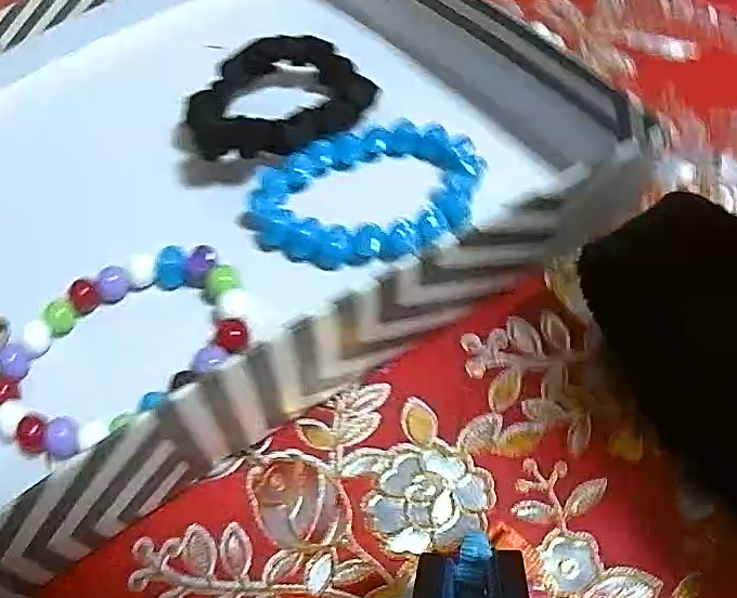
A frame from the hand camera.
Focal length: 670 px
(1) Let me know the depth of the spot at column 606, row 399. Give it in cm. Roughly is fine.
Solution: about 16 cm
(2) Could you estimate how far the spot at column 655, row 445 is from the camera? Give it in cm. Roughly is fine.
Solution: about 15 cm
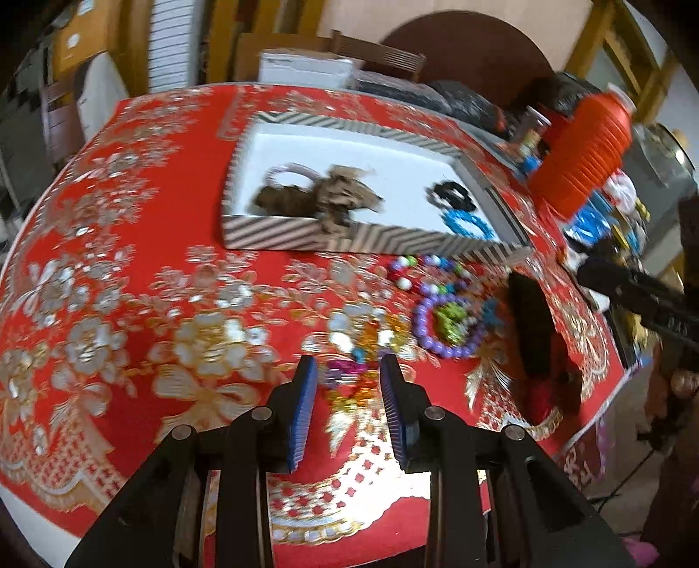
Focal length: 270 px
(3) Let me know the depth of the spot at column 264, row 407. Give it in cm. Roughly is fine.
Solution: about 8 cm
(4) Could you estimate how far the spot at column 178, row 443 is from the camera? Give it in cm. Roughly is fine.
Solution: about 6 cm
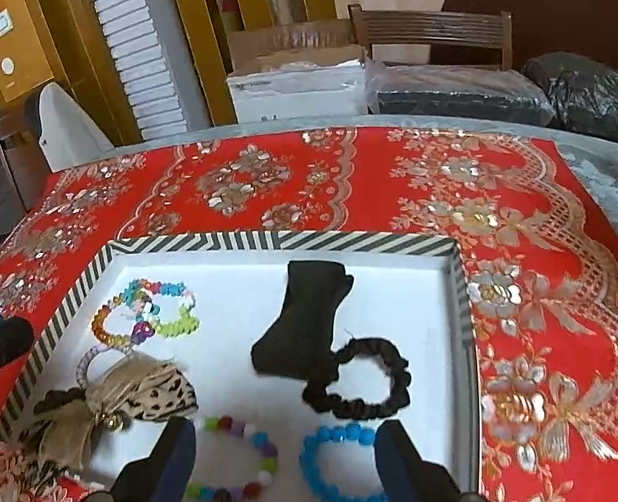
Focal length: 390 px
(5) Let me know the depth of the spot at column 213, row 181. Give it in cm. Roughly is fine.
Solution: about 50 cm
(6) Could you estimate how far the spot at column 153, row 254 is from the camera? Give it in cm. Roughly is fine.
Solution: about 36 cm
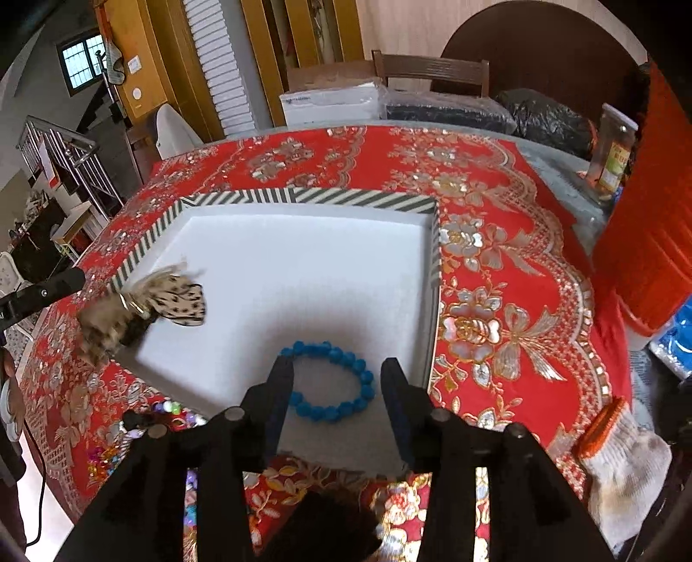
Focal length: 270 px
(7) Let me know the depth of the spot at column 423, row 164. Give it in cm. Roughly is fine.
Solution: about 33 cm
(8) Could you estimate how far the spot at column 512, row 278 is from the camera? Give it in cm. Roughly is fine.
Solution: about 20 cm
